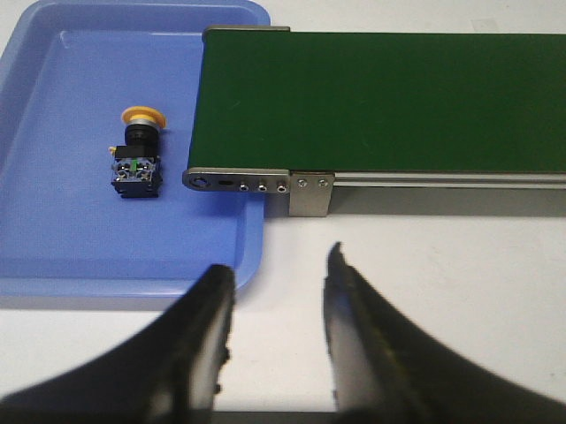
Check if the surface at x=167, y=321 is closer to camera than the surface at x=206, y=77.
Yes.

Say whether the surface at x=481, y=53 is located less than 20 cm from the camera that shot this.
No.

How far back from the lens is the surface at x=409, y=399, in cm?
6.2

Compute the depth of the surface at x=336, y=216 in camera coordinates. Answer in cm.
38.7

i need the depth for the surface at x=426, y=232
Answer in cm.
37.9

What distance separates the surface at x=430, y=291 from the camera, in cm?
35.3

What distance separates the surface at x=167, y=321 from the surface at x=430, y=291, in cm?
30.8

